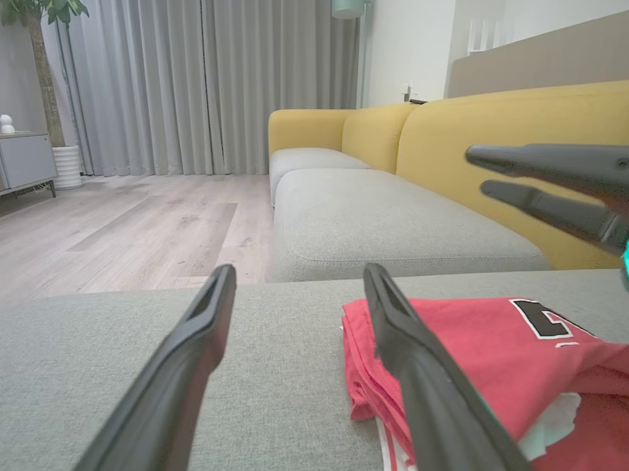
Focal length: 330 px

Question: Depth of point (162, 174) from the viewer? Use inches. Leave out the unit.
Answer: 137.1

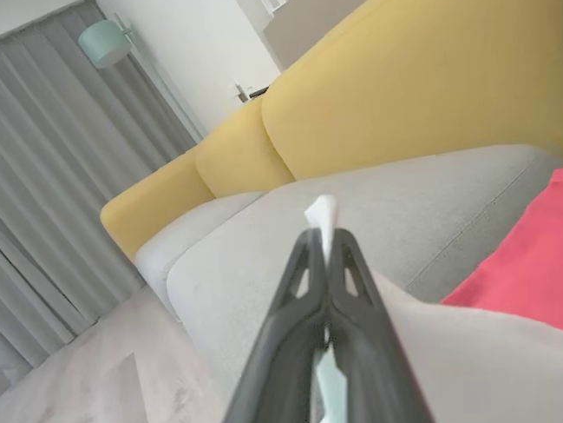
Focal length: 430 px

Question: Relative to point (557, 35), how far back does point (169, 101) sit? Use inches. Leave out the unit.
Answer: 111.9

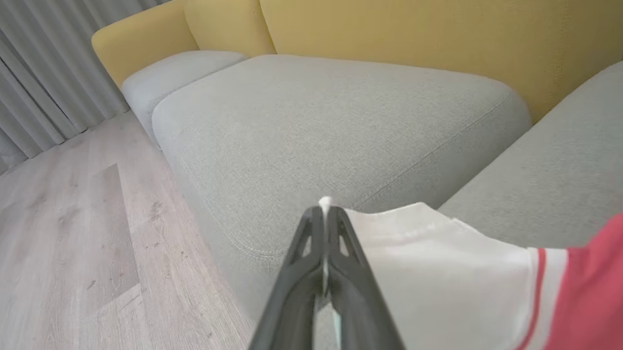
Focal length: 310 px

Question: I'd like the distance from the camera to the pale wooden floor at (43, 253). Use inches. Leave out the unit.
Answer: 48.8

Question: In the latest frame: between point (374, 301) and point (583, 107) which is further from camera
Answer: point (583, 107)

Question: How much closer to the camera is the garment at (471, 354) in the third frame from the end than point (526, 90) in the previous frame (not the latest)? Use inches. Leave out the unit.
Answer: 15.7

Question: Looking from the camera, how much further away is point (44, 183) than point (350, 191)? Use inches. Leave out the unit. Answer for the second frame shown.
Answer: 92.2

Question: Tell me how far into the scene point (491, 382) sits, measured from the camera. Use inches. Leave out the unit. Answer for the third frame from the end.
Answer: 7.8

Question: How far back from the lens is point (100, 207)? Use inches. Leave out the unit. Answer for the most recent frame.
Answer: 56.1

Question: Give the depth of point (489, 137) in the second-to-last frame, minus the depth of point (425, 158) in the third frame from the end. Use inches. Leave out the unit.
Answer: -24.5

